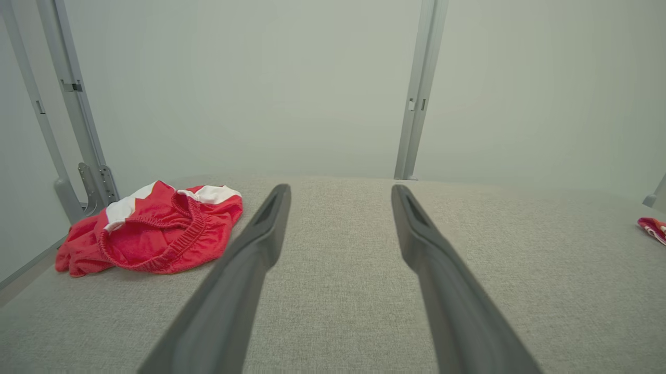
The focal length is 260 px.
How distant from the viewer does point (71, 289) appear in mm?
257

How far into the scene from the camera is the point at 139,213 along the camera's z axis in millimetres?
305

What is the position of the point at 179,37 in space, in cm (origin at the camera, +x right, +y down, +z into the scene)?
(-42.5, -39.4, 68.7)

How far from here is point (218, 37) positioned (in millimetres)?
689

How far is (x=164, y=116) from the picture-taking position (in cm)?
77.7

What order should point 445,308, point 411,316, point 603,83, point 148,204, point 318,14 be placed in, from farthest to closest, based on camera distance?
1. point 603,83
2. point 318,14
3. point 148,204
4. point 411,316
5. point 445,308

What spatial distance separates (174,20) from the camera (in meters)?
0.669

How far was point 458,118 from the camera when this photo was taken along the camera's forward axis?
31.39 inches

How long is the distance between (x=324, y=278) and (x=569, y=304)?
26.9cm

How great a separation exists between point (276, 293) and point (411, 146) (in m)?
0.690

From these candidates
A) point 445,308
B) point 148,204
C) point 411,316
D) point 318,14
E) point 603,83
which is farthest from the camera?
point 603,83

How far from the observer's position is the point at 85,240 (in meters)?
0.281

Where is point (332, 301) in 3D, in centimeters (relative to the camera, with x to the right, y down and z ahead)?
(0.0, 12.4, 25.8)

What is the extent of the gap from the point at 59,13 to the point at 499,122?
1.304 m

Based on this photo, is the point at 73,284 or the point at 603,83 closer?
the point at 73,284

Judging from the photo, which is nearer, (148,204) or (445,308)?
(445,308)

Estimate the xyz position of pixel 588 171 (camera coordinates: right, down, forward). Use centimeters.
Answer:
(90.3, -2.9, 86.4)

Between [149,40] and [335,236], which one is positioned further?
[149,40]

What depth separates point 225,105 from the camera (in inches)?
30.20

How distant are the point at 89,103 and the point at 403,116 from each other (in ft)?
3.196

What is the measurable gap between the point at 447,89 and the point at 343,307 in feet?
2.389

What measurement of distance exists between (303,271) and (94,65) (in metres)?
0.901

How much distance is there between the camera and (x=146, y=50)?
69.8 cm
